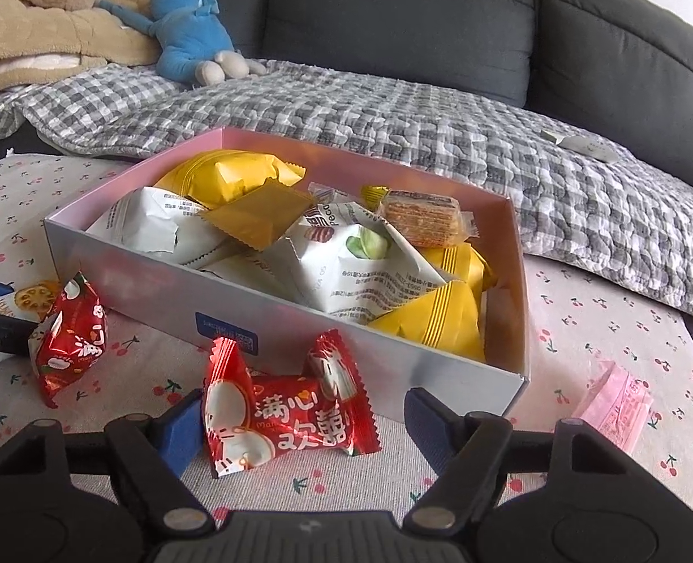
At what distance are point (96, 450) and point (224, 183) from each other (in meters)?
0.20

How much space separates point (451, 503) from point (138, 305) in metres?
0.18

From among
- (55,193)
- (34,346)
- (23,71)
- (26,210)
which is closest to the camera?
(34,346)

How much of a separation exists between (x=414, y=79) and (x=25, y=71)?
693mm

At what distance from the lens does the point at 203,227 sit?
0.21 metres

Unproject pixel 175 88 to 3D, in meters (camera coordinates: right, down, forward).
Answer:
(-0.265, -0.311, 0.581)

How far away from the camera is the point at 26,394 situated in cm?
14.9

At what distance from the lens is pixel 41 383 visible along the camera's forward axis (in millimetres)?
145

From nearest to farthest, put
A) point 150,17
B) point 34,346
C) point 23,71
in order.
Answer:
point 34,346 < point 23,71 < point 150,17

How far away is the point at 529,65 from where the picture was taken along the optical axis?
734mm

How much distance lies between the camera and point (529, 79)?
0.74 m

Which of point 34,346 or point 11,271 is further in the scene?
point 11,271

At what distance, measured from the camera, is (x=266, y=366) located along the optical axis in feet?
0.59

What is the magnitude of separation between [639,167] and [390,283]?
62.0 cm

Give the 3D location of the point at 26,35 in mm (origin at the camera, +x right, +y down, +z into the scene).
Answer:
(-511, -419, 452)

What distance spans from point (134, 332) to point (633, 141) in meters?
0.90

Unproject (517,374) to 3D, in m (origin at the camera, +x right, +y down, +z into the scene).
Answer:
(0.065, 0.034, 0.146)

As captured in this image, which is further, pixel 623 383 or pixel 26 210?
pixel 26 210

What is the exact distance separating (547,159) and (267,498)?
0.36 m

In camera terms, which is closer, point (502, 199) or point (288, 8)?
point (502, 199)

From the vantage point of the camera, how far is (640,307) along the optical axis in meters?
0.30

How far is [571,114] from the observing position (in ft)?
2.31

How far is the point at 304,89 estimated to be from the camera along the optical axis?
1.790 ft
